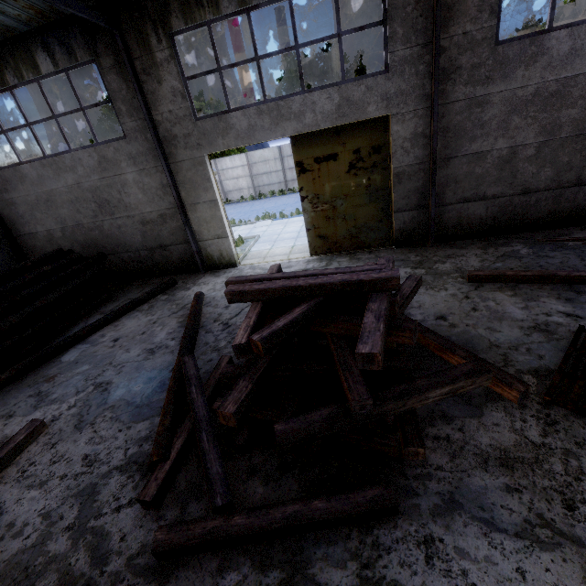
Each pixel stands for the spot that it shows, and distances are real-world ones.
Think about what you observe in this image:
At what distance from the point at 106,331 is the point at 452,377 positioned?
342 inches

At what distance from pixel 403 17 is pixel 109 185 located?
32.7ft

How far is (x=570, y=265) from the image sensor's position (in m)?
6.84

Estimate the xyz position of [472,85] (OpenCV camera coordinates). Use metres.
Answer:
(4.55, -5.24, 7.40)

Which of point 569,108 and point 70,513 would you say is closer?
point 70,513

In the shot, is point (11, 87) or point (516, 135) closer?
point (516, 135)

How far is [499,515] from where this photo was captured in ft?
9.83

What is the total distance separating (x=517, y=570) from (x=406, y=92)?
929 cm

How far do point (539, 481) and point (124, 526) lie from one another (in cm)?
484

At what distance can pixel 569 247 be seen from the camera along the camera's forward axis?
7566mm

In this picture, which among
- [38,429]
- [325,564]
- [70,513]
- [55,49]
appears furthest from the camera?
[55,49]

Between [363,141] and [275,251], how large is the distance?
5.27 meters

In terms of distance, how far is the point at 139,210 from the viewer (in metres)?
10.5

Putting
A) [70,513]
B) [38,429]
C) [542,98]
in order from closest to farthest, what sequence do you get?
[70,513]
[38,429]
[542,98]

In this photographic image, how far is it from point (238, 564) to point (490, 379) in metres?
3.49

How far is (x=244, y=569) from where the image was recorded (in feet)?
9.85

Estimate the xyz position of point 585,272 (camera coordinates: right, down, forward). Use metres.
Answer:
(6.07, -0.43, 6.08)

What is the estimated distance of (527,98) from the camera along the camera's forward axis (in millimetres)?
7355

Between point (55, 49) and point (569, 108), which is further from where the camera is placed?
point (55, 49)

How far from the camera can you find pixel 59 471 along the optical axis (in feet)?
14.7

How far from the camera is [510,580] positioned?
2.58m

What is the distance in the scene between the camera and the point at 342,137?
338 inches

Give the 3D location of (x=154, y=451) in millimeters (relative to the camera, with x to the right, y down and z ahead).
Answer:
(-1931, 2211, 4078)
